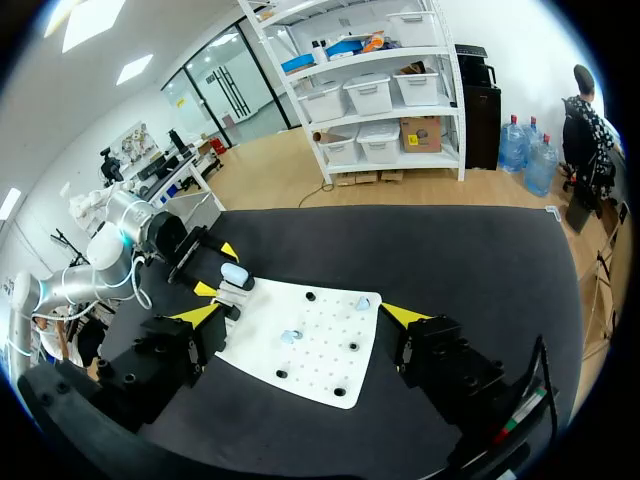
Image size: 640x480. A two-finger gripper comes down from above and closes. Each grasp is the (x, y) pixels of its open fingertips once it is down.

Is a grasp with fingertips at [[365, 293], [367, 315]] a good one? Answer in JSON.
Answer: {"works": true}

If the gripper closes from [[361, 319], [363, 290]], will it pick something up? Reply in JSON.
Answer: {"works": true}

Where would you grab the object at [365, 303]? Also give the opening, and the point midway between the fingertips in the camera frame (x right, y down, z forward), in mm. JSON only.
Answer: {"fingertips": [[363, 293], [364, 316]], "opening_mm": 34, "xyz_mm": [74, 93, 261]}

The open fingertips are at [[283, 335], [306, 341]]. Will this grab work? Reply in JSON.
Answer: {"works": true}

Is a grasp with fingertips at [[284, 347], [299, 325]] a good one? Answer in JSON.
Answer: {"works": true}

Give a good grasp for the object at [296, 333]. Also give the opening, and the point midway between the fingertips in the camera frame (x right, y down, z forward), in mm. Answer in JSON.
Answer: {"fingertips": [[287, 350], [299, 325]], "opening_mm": 39, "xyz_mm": [-19, 140, 259]}

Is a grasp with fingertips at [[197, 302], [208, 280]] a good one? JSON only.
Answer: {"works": true}

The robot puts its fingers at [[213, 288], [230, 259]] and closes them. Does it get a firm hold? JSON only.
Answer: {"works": false, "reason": "finger_hits_object"}

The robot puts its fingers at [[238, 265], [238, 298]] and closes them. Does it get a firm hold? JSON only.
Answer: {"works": true}

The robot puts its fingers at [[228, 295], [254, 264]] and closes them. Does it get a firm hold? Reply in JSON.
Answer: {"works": true}

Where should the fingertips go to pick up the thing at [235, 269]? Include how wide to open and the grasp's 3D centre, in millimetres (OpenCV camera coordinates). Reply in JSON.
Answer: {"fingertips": [[235, 292], [246, 268]], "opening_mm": 50, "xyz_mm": [-114, 80, 344]}

